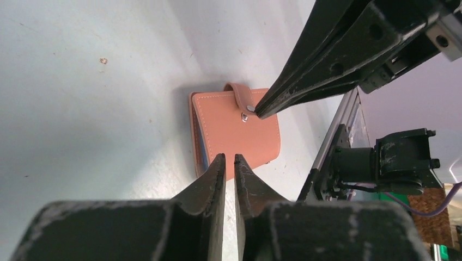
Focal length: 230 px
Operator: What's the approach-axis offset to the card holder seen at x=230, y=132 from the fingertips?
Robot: 4.2 cm.
